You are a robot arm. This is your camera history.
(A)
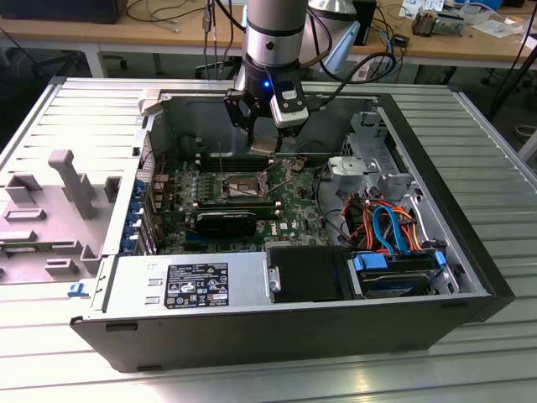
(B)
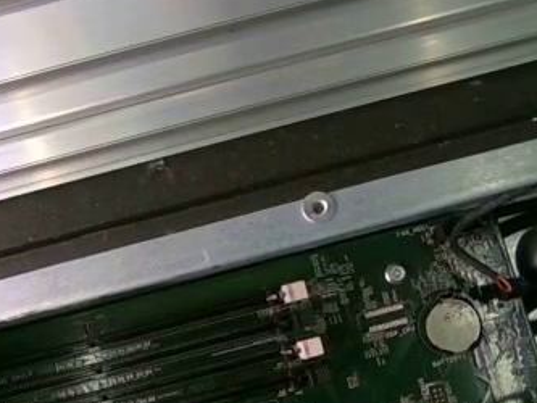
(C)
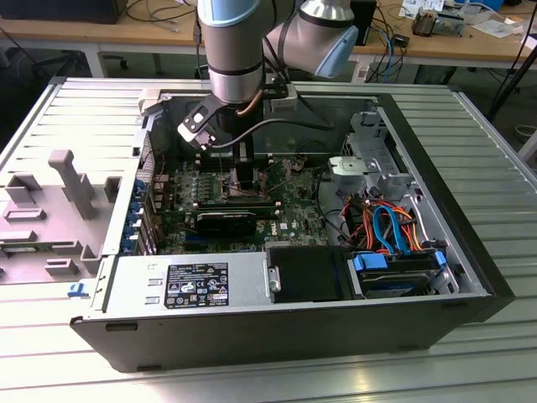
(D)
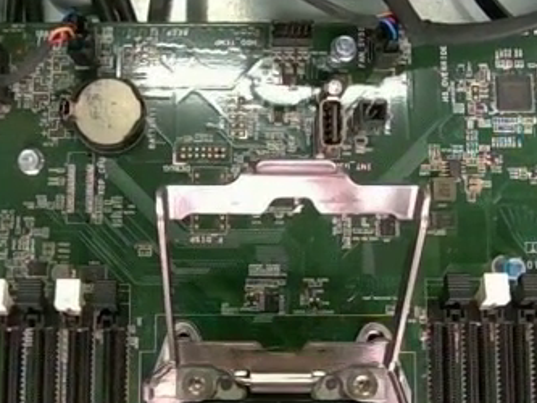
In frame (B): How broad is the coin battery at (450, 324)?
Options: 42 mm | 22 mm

22 mm

